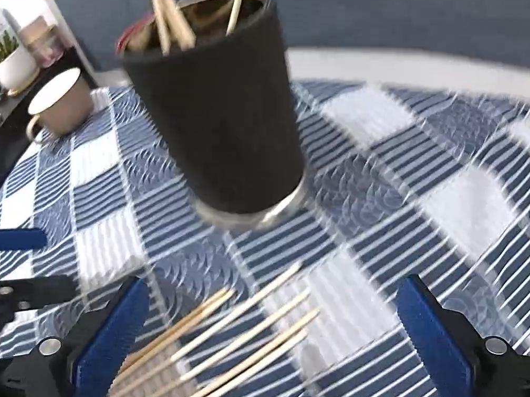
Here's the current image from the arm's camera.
| true width of the cup located at (218, 100) | 3.6 inches |
| the mug located at (60, 107) depth from viewpoint | 15.0 inches |
| 3D distance between the pale wooden chopstick located at (273, 318) and the mug located at (60, 107) | 15.8 inches |
